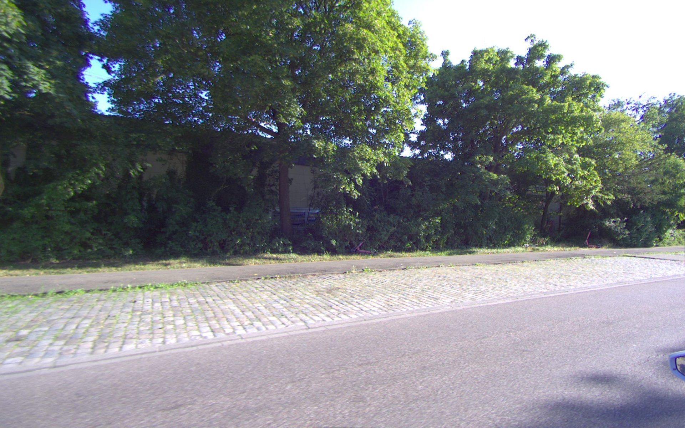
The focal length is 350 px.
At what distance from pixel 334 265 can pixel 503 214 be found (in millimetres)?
13732

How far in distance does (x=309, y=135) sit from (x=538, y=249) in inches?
558

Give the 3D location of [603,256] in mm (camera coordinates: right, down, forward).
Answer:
(12331, 1834, 16764)

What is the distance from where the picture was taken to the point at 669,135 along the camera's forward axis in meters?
39.3

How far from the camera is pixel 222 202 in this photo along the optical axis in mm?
18075

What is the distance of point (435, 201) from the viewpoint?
1804 centimetres

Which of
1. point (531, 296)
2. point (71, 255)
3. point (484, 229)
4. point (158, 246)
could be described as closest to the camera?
point (531, 296)

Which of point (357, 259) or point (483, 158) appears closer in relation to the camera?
point (357, 259)

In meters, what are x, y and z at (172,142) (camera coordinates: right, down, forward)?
(-6.32, -2.61, 12.83)

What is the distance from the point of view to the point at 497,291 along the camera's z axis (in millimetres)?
8241

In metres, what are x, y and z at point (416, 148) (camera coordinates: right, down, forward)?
(4.47, -4.09, 21.87)

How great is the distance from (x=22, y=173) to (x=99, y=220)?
284 cm

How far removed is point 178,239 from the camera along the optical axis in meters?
12.6

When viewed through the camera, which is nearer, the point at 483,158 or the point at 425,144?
the point at 483,158

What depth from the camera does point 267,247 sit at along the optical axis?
1388 centimetres

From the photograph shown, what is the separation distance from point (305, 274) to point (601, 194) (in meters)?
22.4

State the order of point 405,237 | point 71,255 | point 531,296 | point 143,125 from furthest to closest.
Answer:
point 405,237 → point 143,125 → point 71,255 → point 531,296

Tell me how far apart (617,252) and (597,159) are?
711cm

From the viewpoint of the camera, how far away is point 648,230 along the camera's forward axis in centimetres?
2710

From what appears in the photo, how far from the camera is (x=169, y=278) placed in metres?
8.62

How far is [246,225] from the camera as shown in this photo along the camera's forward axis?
13.7 meters

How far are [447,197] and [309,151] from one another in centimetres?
934

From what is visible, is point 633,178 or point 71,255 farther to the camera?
point 633,178
